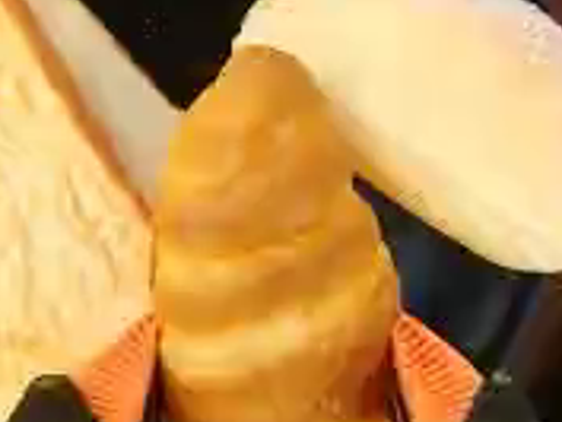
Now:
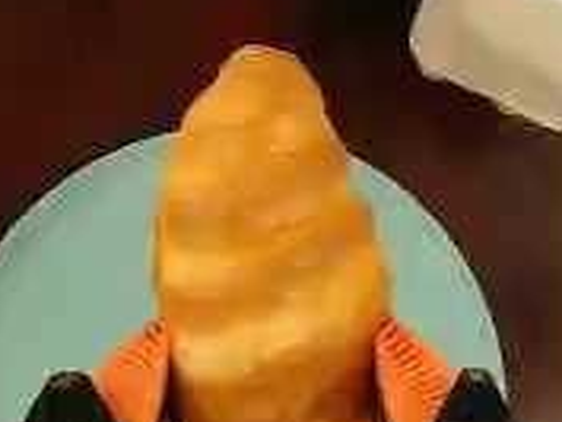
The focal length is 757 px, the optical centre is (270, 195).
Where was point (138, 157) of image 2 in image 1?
out of view
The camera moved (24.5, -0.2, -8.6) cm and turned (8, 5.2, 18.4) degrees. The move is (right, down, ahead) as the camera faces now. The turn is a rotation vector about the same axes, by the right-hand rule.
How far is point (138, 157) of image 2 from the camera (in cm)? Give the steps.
Same point in image 1: out of view, so can't triangulate
Depth: about 35.7 cm
